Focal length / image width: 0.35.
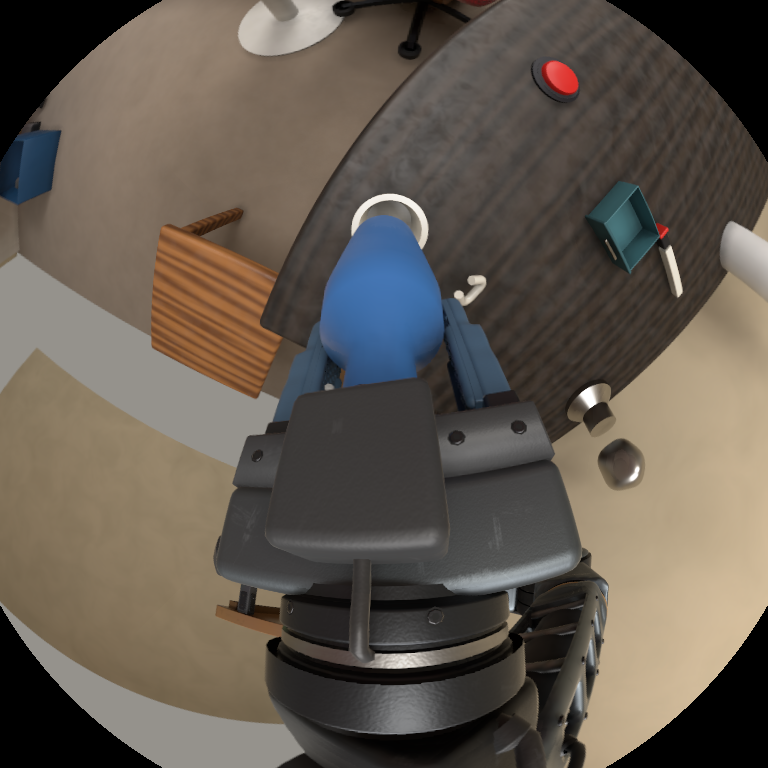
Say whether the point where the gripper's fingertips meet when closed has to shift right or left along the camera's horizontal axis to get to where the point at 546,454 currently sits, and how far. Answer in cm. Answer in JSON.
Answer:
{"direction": "right", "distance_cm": 3.9}

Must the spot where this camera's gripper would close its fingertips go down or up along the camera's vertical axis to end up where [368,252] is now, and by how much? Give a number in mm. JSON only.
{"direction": "up", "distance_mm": 30}

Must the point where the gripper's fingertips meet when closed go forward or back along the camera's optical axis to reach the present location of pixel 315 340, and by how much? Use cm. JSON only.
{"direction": "back", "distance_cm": 2.0}

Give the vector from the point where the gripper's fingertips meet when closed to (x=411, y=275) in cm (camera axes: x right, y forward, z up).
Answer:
(0.9, -5.0, 1.2)

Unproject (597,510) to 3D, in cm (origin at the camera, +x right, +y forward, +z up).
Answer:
(78.2, 68.0, -46.3)

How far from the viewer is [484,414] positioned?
0.071m

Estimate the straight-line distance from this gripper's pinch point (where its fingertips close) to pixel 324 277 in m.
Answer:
0.375

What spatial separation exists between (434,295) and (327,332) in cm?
4.9

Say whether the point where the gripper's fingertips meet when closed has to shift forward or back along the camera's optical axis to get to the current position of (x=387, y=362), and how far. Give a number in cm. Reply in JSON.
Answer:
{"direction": "back", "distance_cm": 7.2}

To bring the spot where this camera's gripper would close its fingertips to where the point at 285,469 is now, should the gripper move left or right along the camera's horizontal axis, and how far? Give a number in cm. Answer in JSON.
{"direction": "left", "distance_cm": 2.1}

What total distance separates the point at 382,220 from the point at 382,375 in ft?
0.573

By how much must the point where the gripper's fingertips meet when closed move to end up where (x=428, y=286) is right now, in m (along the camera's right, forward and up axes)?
(0.017, -0.046, 0.009)

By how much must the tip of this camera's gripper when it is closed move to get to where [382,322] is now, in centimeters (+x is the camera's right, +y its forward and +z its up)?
(-0.3, -6.0, -1.0)

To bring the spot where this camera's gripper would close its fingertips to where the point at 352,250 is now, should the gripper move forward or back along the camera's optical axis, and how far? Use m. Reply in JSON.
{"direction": "back", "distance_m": 0.024}

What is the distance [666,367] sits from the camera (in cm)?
60.3

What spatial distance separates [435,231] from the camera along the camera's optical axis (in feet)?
1.339

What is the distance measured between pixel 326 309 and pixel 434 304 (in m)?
0.045

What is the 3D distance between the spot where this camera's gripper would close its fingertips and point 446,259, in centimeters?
36.6

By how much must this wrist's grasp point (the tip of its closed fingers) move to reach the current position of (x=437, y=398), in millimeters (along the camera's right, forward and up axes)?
(138, 539, -71)

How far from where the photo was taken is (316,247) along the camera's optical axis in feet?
1.403
